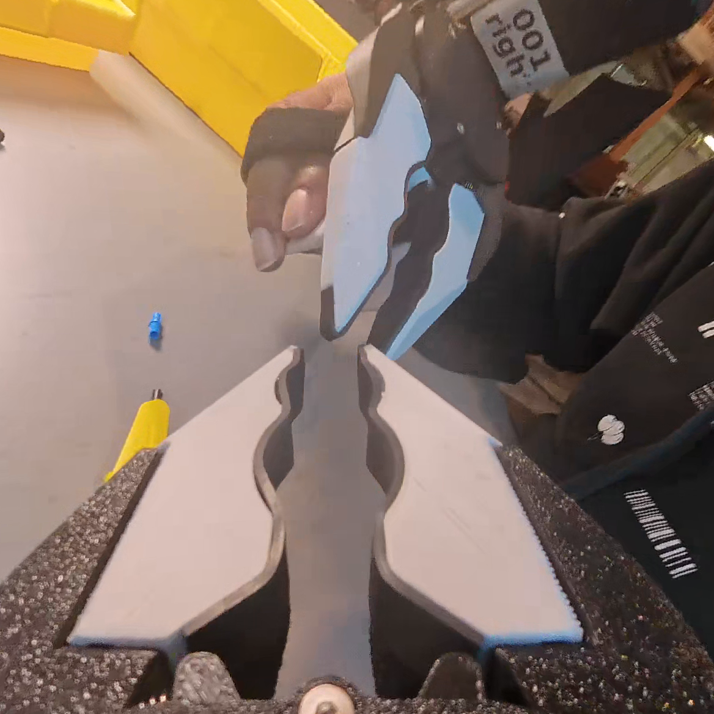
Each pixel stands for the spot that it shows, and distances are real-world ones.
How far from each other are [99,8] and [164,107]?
0.093m

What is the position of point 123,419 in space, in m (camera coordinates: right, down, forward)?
(-0.092, 0.026, 0.187)

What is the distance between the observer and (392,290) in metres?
0.180

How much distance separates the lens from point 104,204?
0.905 feet

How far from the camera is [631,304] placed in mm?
361

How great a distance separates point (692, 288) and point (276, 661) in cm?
30.0

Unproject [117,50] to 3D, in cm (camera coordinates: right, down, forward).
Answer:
(-16.4, -20.4, 35.2)

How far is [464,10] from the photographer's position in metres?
0.225

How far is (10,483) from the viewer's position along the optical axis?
0.146 m

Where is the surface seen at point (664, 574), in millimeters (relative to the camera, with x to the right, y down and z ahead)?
(135, 98, 212)

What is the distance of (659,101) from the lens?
1012mm

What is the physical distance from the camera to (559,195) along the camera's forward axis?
131.3 cm

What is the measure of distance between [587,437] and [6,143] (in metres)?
0.360

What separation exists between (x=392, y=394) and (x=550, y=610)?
58 millimetres

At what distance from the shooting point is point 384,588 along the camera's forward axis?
0.228ft

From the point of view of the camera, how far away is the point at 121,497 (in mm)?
80
